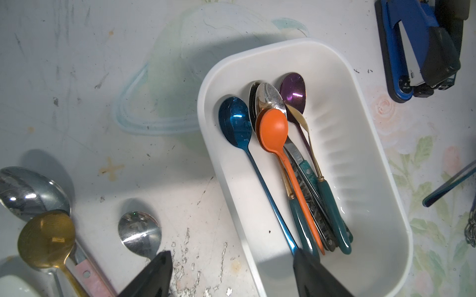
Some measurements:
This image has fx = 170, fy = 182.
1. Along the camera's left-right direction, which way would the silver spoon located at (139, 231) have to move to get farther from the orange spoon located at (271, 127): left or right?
left
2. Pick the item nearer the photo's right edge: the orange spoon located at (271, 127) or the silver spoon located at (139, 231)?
the orange spoon
